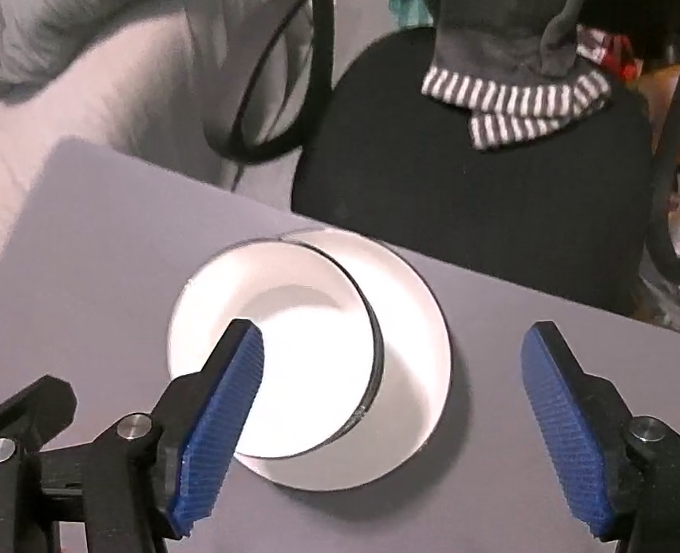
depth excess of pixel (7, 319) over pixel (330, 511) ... 10.5 centimeters
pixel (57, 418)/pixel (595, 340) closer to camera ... Pixel (57, 418)
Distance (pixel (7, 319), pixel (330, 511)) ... 37.7 centimeters
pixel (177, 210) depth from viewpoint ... 41.6 centimeters
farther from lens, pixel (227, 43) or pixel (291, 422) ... Pixel (227, 43)
